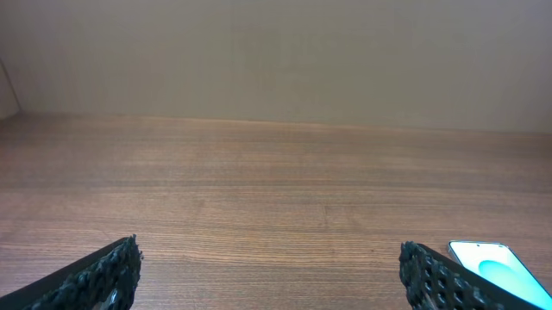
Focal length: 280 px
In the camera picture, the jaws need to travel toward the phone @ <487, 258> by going down.
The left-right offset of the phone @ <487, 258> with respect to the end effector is 24 cm to the right.
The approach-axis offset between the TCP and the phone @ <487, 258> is 16 cm.
